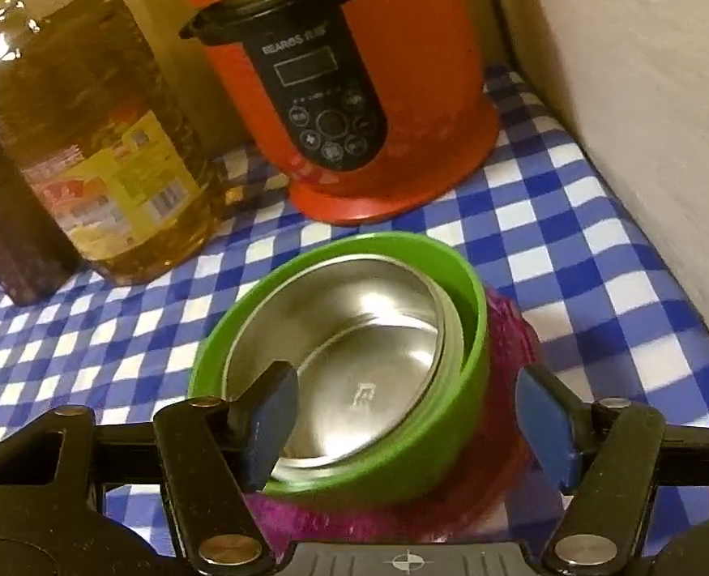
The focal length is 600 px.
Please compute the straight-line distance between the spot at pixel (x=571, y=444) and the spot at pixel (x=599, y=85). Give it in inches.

13.6 in

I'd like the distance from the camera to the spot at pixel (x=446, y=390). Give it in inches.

9.3 in

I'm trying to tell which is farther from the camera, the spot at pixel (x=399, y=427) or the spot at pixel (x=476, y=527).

The spot at pixel (x=476, y=527)

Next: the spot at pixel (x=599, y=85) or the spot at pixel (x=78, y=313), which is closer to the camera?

The spot at pixel (x=599, y=85)

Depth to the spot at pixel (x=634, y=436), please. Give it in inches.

3.2 in

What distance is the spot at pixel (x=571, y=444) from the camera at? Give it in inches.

3.6 in

